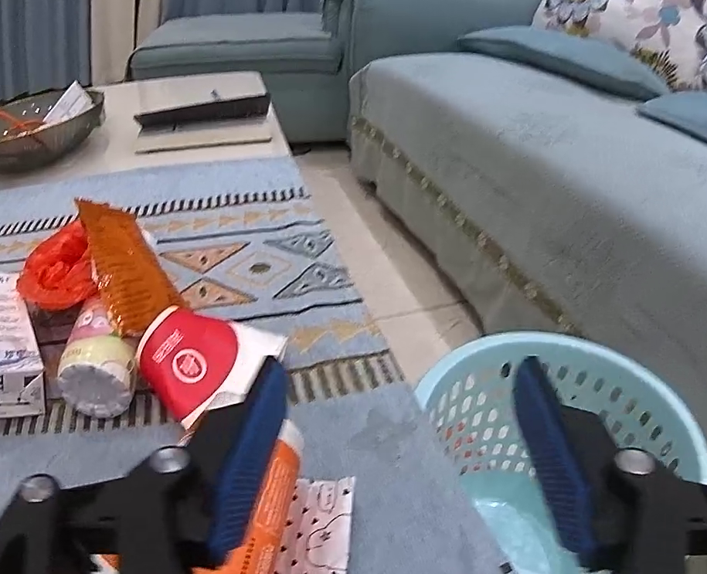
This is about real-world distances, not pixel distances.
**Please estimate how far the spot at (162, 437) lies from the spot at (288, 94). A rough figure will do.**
145cm

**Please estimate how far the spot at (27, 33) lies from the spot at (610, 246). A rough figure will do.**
266cm

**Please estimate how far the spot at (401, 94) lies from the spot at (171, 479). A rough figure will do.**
113cm

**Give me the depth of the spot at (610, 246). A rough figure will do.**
55cm

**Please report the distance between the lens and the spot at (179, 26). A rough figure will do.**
170cm

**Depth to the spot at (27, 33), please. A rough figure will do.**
176cm

